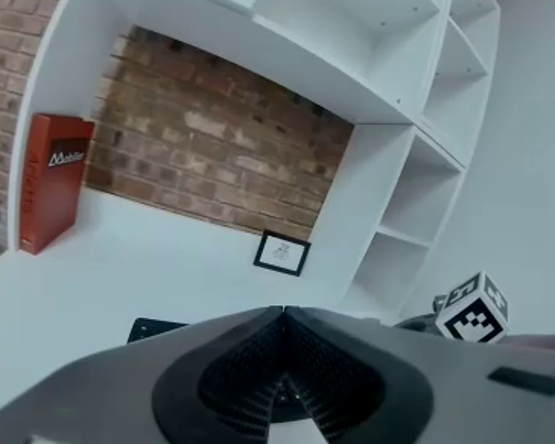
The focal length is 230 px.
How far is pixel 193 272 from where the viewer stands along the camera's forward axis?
521 millimetres

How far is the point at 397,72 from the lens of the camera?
48.5cm

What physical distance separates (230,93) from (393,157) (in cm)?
46.9

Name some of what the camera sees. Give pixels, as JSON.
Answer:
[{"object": "desk", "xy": [47, 297]}]

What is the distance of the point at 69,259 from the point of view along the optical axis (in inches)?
14.09

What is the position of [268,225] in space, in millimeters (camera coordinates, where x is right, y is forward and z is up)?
(-30, 773, -13)

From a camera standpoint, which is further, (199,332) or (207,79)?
(207,79)

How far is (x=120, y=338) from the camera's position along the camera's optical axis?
0.282 metres

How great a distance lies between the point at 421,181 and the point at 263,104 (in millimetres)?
576

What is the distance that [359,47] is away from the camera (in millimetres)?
560

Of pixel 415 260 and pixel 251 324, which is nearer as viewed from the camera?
pixel 251 324

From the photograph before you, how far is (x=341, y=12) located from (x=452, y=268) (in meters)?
0.870

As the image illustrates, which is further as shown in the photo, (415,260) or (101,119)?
(415,260)

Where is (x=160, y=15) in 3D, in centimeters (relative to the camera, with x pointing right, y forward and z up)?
(-23.8, 32.1, 40.3)

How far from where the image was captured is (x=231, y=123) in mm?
615

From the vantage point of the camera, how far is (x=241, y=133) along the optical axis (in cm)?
63.3

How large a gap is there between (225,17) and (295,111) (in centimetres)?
39.7

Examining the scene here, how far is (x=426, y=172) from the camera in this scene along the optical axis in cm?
67.7
